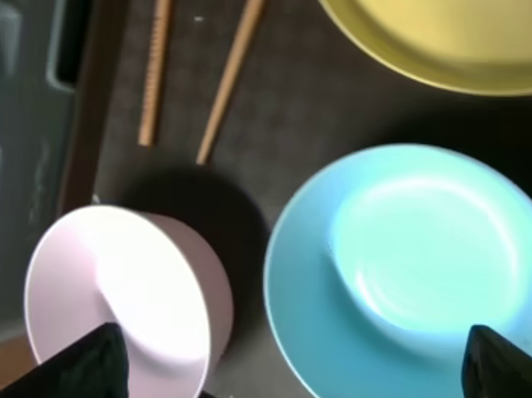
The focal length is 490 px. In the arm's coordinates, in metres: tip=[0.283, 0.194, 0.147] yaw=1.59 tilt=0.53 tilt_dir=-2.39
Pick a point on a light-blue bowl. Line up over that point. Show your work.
Light-blue bowl: at (417, 252)
Going straight down, the gripper lands at: (407, 248)
Offset right in the image ≈ 0.005 m
Offset up in the image ≈ -0.001 m
Image right, in the arm's axes = (cos(yaw), sin(yaw)) = (cos(1.59), sin(1.59)) = (-0.019, 1.000)
Image up, in the arm's axes = (-sin(yaw), cos(yaw)) = (-1.000, -0.019)
Move = offset right × image right + offset up × image up = 0.005 × (-0.019, 1.000) + (-0.001) × (-1.000, -0.019) = (0.001, 0.005) m
Goal = tip + move = (0.283, 0.194) + (0.001, 0.005) = (0.284, 0.199) m
Distance to move = √(0.001² + 0.005²) = 0.005 m
Lined up before moving (within 0.02 m)? 0.005 < 0.02, so yes
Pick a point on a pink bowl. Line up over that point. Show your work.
Pink bowl: at (113, 249)
Going straight down, the gripper lands at: (407, 248)
Offset right in the image ≈ -0.175 m
Offset up in the image ≈ -0.013 m
Image right, in the arm's axes = (cos(yaw), sin(yaw)) = (cos(1.59), sin(1.59)) = (-0.019, 1.000)
Image up, in the arm's axes = (-sin(yaw), cos(yaw)) = (-1.000, -0.019)
Move = offset right × image right + offset up × image up = -0.175 × (-0.019, 1.000) + (-0.013) × (-1.000, -0.019) = (0.016, -0.175) m
Goal = tip + move = (0.283, 0.194) + (0.016, -0.175) = (0.299, 0.019) m
Distance to move = √(0.016² + (-0.175)²) = 0.176 m
Lined up before moving (within 0.02 m)? 0.176 ≥ 0.02, so no
